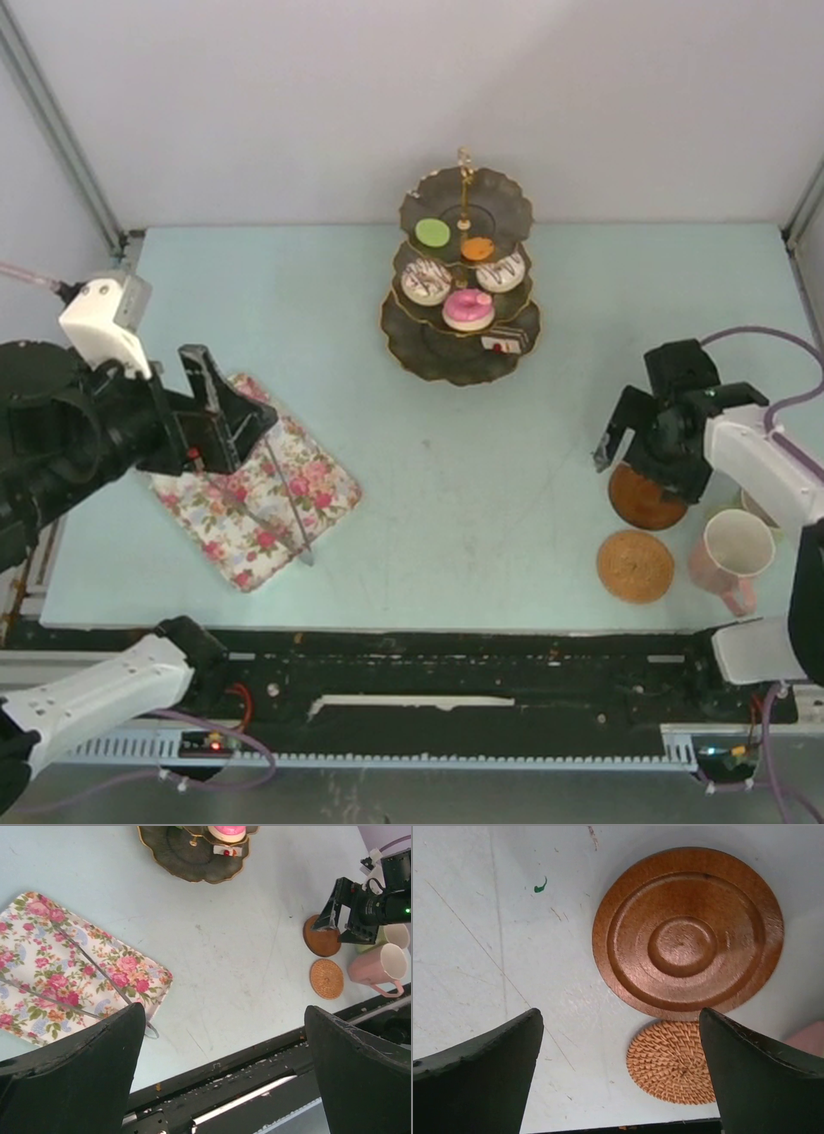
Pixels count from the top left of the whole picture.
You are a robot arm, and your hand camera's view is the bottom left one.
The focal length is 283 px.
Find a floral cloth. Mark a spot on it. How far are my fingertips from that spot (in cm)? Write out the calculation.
Where the fingertips would meet: at (221, 1011), depth: about 14.9 cm
Floral cloth: at (45, 969), depth: about 46.9 cm
Ahead = object depth - fingertip depth = 46.9 - 14.9 = 32.0 cm
Right of the fingertips: about -30.2 cm
Down from the fingertips: about -3.1 cm
Distance = sqrt(ahead^2 + right^2 + down^2) = sqrt(32.0^2 + (-30.2)^2 + (-3.1)^2) = 44.1 cm
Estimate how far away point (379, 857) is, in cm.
53.7
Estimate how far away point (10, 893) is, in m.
0.480
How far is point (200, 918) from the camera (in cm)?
59.5
